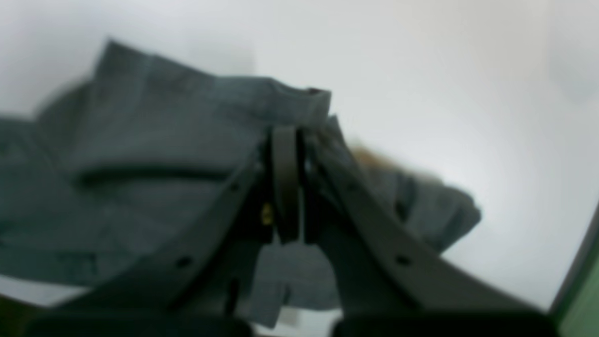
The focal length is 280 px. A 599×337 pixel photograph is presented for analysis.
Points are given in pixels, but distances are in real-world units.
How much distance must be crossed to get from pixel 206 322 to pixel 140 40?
0.605 ft

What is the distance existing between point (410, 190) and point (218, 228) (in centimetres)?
15.4

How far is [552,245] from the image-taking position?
211mm

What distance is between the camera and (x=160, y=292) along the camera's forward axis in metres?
0.049

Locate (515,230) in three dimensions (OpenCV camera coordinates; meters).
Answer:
(0.161, 0.046, 0.207)

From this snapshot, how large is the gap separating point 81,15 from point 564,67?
303 mm

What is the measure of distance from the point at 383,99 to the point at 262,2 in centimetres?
9.5

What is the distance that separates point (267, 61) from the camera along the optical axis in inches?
6.75

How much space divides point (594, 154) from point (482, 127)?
0.281 ft

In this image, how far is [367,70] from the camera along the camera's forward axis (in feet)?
0.574

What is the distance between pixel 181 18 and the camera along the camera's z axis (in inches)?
6.50

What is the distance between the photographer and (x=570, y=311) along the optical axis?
22.6cm

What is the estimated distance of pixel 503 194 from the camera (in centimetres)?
19.8

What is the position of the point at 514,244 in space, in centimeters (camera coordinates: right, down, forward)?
(16.2, 5.7, 21.0)

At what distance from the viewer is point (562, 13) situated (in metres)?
0.168

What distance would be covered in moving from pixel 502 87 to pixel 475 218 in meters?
0.090

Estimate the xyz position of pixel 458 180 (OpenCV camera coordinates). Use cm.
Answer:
(11.1, 0.8, 19.4)

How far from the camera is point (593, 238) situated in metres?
0.209
